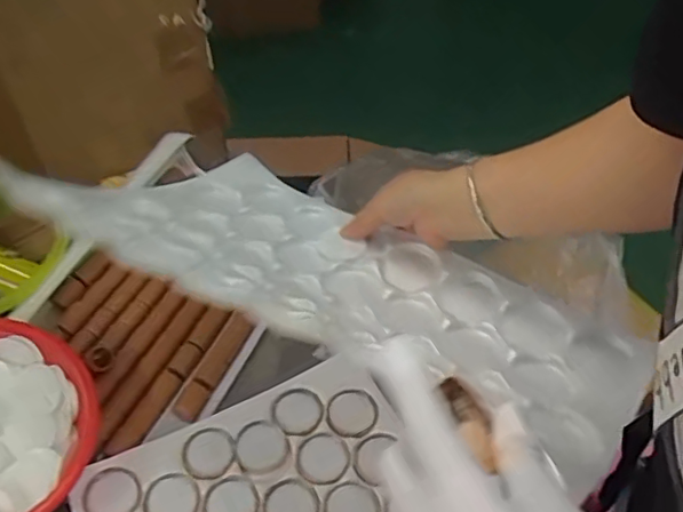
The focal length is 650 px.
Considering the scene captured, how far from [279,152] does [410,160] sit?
1.297 ft

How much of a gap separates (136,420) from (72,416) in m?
0.065

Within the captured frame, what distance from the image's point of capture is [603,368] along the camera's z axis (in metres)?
0.501

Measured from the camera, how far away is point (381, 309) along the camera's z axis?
0.551 meters

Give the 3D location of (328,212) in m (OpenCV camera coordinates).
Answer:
(-0.013, -0.045, 0.663)

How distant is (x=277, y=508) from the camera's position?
58.6 centimetres

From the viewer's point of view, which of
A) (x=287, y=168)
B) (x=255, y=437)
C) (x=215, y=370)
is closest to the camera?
(x=255, y=437)

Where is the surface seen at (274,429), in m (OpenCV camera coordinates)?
(-0.066, 0.170, 0.636)

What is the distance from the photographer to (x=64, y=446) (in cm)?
59.3

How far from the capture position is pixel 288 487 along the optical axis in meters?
0.600

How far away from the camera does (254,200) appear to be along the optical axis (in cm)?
65.8

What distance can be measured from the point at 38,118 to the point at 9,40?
0.133 m

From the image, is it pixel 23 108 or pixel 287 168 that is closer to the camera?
pixel 23 108

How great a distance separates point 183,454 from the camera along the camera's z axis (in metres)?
0.617

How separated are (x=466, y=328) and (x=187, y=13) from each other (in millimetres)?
544

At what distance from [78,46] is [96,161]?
224mm

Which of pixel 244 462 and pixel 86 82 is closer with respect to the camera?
pixel 244 462

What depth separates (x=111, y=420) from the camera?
2.152 ft

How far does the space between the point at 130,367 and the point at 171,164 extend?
278 mm

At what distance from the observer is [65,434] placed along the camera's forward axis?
599 millimetres

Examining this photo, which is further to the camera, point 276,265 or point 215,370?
point 215,370

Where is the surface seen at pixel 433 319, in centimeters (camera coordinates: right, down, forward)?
(7.5, 5.2, 54.0)

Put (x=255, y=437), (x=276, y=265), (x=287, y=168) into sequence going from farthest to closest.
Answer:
(x=287, y=168), (x=255, y=437), (x=276, y=265)
